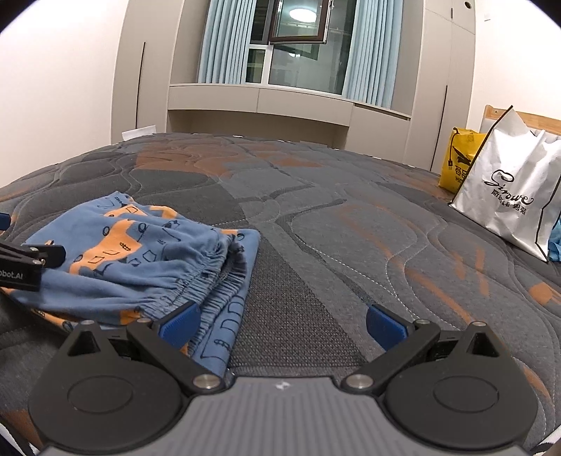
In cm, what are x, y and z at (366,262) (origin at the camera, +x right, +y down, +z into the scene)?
(9.4, 1.9, 28.6)

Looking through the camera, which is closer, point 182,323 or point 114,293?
point 182,323

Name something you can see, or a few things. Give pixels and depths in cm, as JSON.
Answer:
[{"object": "pants", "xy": [140, 259], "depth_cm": 17.5}]

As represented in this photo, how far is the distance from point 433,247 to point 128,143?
1135 millimetres

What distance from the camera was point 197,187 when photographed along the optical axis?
44.4 centimetres

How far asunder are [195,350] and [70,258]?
13.5cm

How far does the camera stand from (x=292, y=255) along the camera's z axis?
271mm

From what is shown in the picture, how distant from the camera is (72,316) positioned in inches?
4.95

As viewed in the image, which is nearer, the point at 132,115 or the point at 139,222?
the point at 139,222

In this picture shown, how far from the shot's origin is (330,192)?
1.736 feet

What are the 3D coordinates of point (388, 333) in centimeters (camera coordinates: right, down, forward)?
(4.7, 3.9, 10.5)

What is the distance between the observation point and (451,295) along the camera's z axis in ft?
0.81

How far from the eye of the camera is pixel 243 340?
0.16m

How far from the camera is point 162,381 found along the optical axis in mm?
54

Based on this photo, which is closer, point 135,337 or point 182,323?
point 135,337

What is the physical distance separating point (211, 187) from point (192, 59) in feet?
6.89

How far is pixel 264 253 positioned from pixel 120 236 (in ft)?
0.46

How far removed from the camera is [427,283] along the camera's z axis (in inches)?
10.39
